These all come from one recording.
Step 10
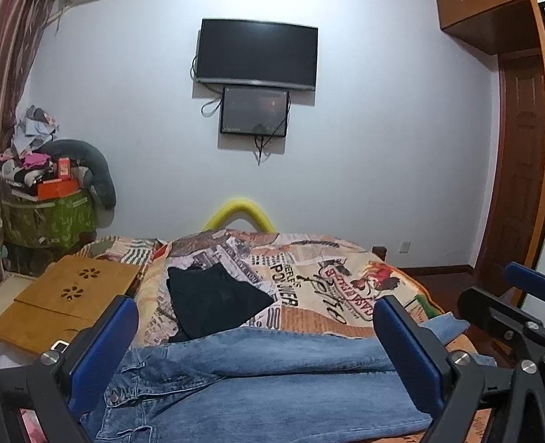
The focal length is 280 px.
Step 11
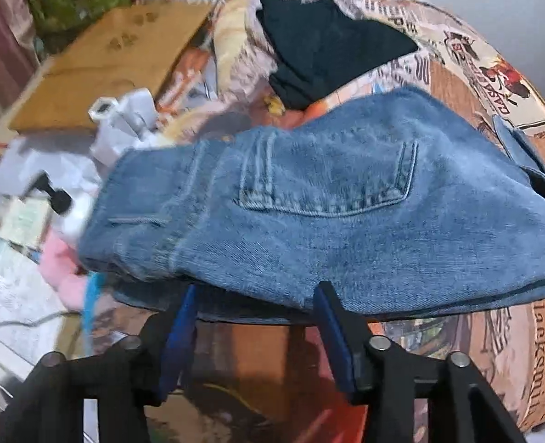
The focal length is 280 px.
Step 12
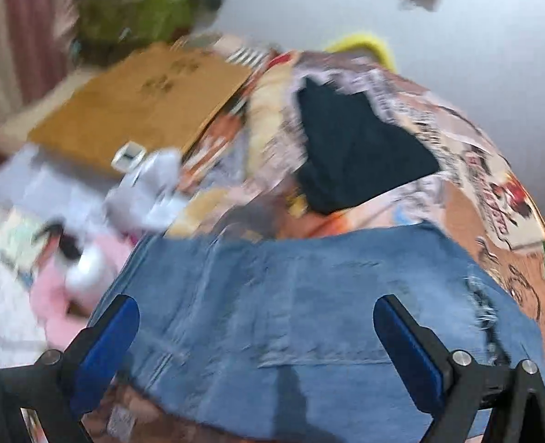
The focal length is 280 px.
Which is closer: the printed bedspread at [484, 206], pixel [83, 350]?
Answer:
Pixel [83, 350]
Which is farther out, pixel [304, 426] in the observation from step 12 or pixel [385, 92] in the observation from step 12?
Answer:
Pixel [385, 92] in the observation from step 12
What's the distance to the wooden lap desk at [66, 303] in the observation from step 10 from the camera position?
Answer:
Approx. 61.6 cm
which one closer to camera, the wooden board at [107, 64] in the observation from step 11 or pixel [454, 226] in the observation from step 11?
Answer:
Pixel [454, 226] in the observation from step 11
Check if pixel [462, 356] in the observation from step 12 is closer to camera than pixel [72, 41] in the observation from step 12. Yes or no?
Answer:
Yes
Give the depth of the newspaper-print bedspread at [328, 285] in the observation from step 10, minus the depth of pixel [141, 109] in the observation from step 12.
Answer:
34.8 cm
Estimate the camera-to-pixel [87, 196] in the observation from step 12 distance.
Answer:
Approx. 42.8 cm
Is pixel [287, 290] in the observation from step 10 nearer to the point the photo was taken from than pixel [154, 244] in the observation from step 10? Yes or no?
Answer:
Yes
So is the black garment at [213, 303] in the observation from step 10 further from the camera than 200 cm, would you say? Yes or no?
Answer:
No
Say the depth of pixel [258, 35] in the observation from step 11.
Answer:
Approx. 44.3 cm
